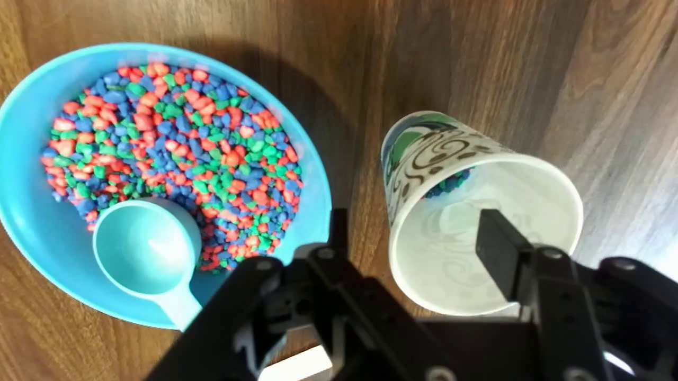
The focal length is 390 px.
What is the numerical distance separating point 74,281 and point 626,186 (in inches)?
15.62

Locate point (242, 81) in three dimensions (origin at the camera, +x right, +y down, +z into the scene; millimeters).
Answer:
(-48, -54, 188)

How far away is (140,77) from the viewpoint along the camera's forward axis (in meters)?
0.199

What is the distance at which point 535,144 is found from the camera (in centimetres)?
28.4

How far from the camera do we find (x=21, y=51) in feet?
0.751

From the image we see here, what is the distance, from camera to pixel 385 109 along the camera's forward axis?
26.2cm

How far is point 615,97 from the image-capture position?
0.272 metres

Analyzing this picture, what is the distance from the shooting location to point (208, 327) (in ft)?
0.296

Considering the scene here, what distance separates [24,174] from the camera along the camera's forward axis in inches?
8.18

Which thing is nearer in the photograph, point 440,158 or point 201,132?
point 440,158

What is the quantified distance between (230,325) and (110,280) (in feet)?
0.644

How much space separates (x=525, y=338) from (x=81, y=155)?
0.755 feet

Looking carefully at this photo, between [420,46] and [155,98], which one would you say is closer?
[155,98]

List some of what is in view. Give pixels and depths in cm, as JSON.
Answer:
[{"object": "cup", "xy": [424, 159], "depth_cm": 18.6}, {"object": "teal scoop", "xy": [149, 248], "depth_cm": 24.9}]

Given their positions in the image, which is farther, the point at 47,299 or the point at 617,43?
the point at 47,299

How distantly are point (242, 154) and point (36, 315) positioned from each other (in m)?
0.254

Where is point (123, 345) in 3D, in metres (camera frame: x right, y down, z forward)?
(-0.195, 0.137, 0.347)

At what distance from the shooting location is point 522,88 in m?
0.263
